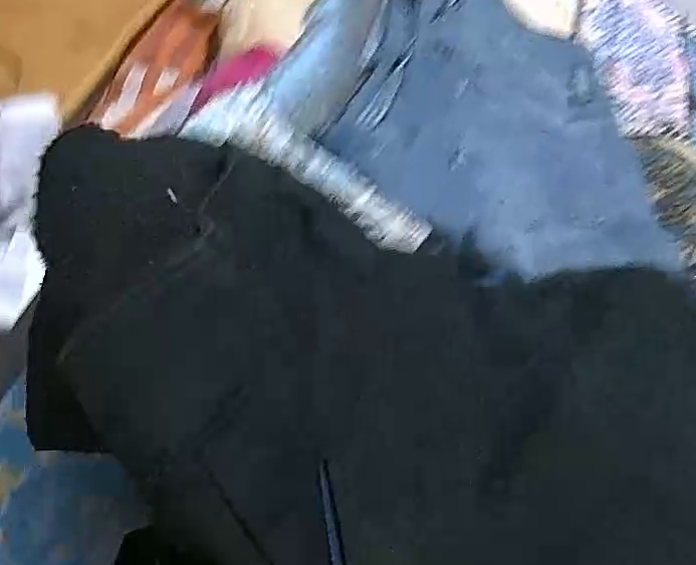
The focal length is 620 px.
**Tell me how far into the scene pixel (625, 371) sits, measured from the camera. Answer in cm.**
21.8 cm.

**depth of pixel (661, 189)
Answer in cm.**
42.0 cm.

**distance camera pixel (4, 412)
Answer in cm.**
16.6 cm.

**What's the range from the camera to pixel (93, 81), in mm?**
352 mm.

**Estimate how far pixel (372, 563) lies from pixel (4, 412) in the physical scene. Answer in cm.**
13.7 cm.

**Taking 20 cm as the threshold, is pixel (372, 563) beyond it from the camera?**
No.

